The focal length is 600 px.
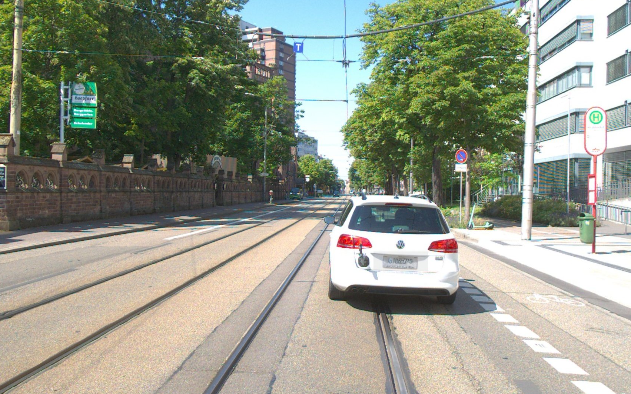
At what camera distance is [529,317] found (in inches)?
302

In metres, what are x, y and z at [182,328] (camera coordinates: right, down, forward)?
(-1.46, 1.38, 6.58)

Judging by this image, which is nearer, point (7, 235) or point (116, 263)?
point (116, 263)

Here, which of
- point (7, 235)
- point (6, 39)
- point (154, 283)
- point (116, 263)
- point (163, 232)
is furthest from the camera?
point (6, 39)

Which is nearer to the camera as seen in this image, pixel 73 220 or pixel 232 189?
pixel 73 220

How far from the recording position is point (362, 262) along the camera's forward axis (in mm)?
7136

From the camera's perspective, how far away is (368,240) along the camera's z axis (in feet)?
24.9

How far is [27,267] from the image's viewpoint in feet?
37.3

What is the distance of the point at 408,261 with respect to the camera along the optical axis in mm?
7145

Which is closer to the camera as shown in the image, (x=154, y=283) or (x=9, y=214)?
(x=154, y=283)

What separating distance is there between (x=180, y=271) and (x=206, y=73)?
112 feet

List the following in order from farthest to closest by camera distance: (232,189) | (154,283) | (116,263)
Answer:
(232,189), (116,263), (154,283)

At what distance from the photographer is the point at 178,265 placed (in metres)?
11.8

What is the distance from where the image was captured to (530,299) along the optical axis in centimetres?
918

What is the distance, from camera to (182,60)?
4288 centimetres

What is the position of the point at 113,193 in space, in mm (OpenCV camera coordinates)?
(-9041, -150, 26708)

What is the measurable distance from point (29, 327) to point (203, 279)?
3993 millimetres

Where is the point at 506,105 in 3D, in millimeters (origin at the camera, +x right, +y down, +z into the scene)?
(8580, -3928, 26866)

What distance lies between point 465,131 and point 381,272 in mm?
21806

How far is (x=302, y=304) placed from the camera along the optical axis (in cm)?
810

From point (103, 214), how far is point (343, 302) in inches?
783

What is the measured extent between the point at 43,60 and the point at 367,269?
23057 mm

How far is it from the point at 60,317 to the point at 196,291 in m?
2.13
